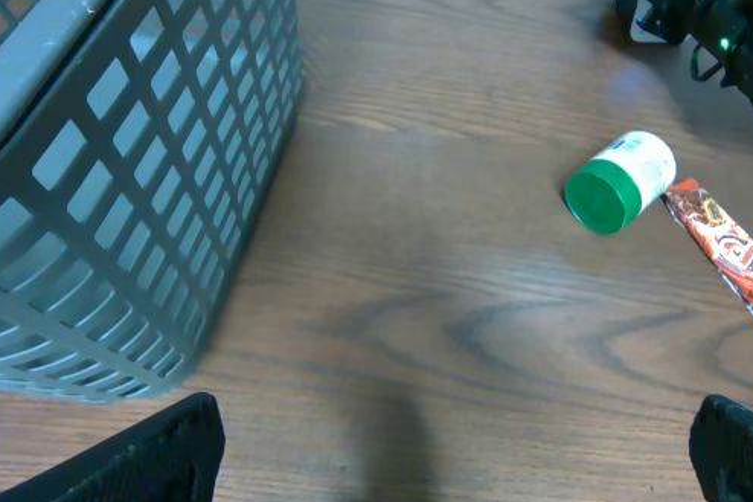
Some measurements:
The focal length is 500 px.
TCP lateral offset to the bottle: right by 149 millimeters
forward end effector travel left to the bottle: 334 millimeters
